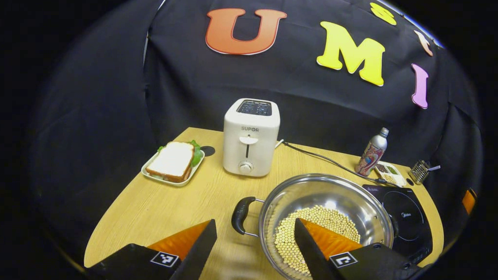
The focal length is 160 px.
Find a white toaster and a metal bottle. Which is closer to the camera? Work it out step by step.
White toaster: pixel (253, 115), depth ≈ 32.5 cm
Metal bottle: pixel (376, 148), depth ≈ 38.0 cm
Comparison: 32.5 < 38.0
Answer: white toaster
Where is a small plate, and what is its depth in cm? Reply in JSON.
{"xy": [154, 177], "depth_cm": 29.1}
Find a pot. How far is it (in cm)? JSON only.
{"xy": [309, 189], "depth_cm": 29.8}
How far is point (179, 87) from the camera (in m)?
0.51
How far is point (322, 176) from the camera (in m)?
0.30
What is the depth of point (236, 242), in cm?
22.7
